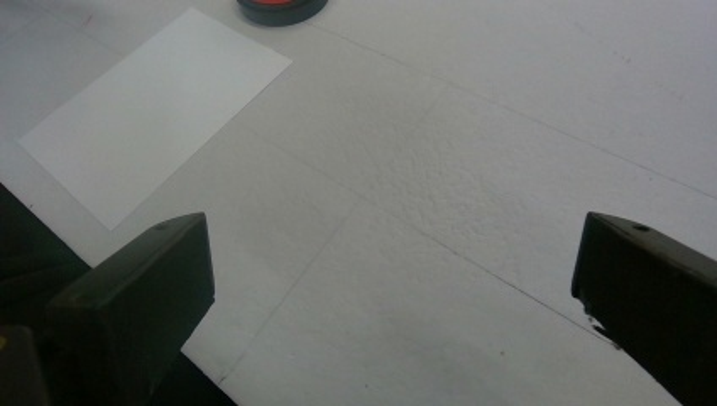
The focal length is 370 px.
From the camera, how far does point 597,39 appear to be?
227 millimetres

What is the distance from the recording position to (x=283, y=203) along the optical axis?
193 millimetres

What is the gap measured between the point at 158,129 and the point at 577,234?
239mm

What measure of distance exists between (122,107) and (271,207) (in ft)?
0.425

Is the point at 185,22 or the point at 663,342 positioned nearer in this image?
the point at 663,342

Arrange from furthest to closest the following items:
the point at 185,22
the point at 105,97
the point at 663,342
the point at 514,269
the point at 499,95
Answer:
the point at 185,22
the point at 105,97
the point at 499,95
the point at 514,269
the point at 663,342

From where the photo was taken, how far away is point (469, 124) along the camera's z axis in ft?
0.676

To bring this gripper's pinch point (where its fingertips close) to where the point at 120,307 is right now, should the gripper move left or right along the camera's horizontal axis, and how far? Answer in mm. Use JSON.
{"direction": "left", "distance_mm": 45}

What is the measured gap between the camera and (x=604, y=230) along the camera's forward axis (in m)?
0.082

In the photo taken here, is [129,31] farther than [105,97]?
Yes

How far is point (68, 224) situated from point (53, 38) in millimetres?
166

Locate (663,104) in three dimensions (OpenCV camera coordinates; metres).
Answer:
(0.169, -0.054, 0.202)

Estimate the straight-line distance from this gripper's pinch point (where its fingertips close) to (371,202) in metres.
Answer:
0.078

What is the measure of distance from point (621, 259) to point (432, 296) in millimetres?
95

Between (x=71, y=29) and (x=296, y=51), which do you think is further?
(x=71, y=29)

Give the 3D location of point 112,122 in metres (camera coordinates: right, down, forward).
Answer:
(-0.154, -0.050, 0.229)

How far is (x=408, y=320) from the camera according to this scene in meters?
0.162

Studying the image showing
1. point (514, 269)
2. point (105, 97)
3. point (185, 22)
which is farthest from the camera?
point (185, 22)

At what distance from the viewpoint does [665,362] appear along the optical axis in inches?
2.74

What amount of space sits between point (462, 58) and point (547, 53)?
0.052 m

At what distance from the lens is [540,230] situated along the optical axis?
0.175 metres

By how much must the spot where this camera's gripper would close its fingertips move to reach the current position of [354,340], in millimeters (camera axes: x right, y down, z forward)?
(-10, 54, 48)

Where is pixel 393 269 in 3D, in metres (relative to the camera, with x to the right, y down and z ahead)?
(0.017, 0.032, 0.173)

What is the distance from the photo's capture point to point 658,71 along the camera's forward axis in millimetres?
213

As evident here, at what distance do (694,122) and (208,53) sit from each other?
0.293 meters

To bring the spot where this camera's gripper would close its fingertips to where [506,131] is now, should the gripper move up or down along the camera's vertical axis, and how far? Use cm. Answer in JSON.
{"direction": "up", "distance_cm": 4.6}

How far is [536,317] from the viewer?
158mm
